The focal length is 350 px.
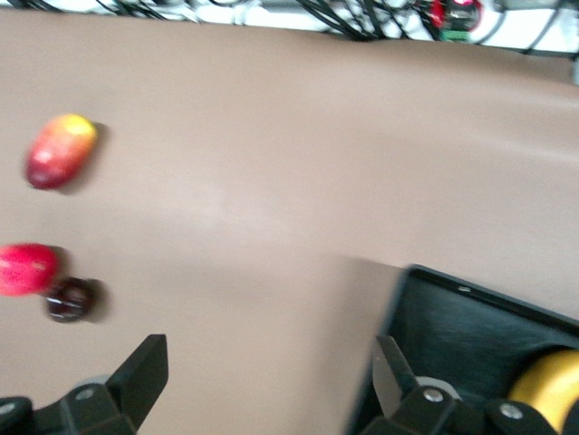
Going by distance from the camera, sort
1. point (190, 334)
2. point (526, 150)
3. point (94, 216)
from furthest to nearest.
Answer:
point (94, 216)
point (190, 334)
point (526, 150)

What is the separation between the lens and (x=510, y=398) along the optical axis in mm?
376

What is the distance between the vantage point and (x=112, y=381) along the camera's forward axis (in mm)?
116

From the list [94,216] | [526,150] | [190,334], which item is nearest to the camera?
[526,150]

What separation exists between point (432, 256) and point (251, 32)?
37.8 centimetres

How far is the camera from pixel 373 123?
43.3cm

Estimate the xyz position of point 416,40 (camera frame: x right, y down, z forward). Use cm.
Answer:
(15.4, -22.4, 43.1)

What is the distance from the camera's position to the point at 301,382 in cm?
42.8

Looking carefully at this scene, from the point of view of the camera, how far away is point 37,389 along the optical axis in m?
0.504

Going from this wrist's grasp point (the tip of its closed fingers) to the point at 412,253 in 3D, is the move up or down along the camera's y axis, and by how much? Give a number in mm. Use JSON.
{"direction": "up", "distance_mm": 25}

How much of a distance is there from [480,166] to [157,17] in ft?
1.621

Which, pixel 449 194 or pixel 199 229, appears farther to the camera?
pixel 199 229

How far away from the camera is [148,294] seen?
479 mm

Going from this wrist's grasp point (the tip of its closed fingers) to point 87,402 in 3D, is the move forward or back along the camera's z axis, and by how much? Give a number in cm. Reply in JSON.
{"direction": "back", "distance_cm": 6.4}

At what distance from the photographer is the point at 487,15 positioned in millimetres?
418

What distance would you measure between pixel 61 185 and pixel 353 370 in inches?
18.34

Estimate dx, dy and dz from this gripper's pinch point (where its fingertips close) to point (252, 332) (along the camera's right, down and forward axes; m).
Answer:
(-0.040, 0.078, 0.280)

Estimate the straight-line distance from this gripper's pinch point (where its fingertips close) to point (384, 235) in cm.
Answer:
28.6

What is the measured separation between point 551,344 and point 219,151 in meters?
0.452

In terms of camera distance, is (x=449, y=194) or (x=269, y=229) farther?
(x=269, y=229)

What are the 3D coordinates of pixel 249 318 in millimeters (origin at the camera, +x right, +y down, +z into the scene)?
(-55, 124, 447)

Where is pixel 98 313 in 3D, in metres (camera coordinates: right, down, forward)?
(-0.275, 0.130, 0.493)

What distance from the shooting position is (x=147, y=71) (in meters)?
0.506

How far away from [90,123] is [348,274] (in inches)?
16.16

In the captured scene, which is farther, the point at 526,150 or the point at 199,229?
the point at 199,229

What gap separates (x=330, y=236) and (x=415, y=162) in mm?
134

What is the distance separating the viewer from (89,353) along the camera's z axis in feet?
1.612
